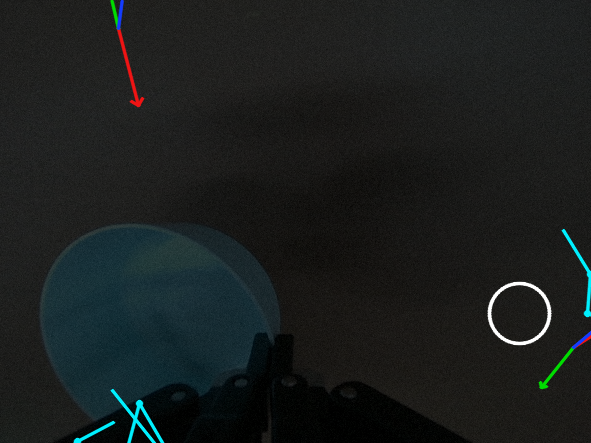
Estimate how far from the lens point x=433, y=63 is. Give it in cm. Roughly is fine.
22
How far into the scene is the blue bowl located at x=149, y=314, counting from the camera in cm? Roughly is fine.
21
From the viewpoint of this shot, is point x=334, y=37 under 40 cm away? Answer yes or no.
Yes
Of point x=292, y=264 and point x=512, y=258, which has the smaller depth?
point x=512, y=258
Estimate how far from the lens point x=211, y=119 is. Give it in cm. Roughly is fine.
27
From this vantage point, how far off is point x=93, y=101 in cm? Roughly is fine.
29
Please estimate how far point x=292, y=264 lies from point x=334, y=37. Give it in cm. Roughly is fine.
17
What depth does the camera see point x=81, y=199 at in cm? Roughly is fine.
34
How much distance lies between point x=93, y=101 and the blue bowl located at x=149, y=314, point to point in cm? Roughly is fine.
19
